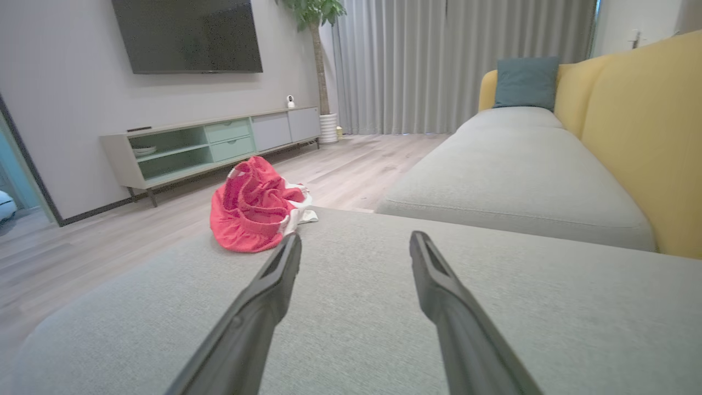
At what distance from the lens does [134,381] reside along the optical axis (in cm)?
24.2

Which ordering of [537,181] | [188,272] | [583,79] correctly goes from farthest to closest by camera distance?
1. [583,79]
2. [537,181]
3. [188,272]

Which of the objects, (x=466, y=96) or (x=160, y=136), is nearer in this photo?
(x=160, y=136)

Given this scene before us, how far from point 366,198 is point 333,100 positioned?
2886mm

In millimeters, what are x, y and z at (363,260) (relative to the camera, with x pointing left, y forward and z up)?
(-16, 353, -53)

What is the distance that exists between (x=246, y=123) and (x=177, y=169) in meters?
0.718

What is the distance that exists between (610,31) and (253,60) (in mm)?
3128

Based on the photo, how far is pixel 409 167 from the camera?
86.84 inches

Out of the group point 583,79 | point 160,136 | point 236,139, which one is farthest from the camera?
point 236,139

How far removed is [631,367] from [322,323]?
0.248m

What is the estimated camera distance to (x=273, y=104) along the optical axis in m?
3.129

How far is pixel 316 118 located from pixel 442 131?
1698 mm

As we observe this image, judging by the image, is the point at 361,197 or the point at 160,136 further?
the point at 160,136

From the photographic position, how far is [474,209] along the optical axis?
0.581 m

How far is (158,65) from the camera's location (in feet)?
6.505

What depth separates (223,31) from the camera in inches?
93.97

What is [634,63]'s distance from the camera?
30.23 inches

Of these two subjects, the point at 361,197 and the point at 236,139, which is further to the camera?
the point at 236,139

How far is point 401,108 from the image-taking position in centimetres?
377.9

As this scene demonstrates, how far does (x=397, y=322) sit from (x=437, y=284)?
0.191 meters

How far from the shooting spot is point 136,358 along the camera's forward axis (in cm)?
26.4

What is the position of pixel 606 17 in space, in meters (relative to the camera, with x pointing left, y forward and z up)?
(-2.160, 2.131, 1.709)

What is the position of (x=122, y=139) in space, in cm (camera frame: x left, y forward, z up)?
(146.4, 168.7, 51.3)
